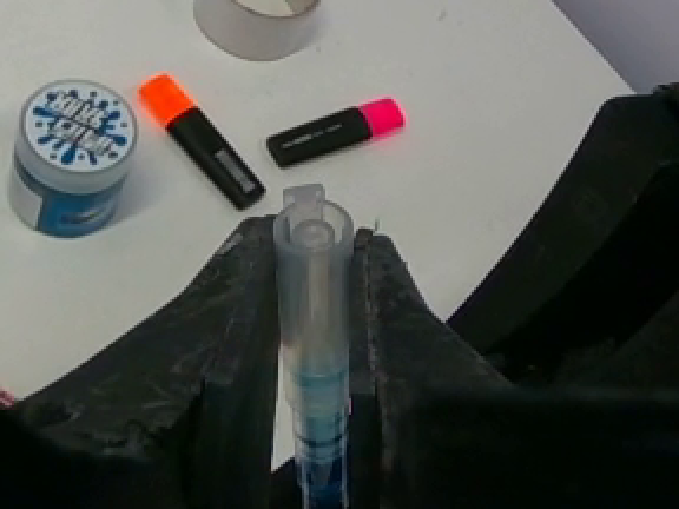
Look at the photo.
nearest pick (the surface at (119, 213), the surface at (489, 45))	The surface at (119, 213).
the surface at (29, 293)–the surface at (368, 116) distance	0.260 m.
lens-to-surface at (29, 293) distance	0.521 m.
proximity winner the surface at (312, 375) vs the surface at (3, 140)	The surface at (312, 375).
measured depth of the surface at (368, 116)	0.649 m.
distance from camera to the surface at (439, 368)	0.089 m.
